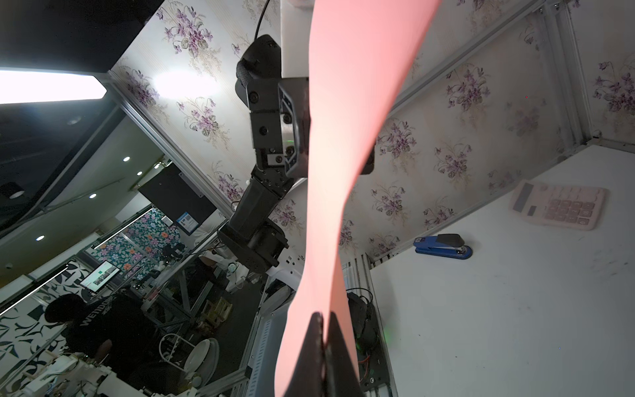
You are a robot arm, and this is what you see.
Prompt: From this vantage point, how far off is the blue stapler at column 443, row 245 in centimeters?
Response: From where the picture was taken, the blue stapler at column 443, row 245 is about 61.7 cm away.

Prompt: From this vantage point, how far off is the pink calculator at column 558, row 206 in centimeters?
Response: From where the picture was taken, the pink calculator at column 558, row 206 is about 52.0 cm away.

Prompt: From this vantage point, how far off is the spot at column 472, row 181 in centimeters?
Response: From where the picture was taken, the spot at column 472, row 181 is about 74.1 cm away.

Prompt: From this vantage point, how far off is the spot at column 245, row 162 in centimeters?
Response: From where the picture was taken, the spot at column 245, row 162 is about 73.7 cm away.

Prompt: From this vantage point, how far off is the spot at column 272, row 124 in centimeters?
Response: From where the picture was taken, the spot at column 272, row 124 is about 17.3 cm away.

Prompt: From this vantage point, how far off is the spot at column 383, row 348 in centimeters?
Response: From where the picture was taken, the spot at column 383, row 348 is about 55.0 cm away.

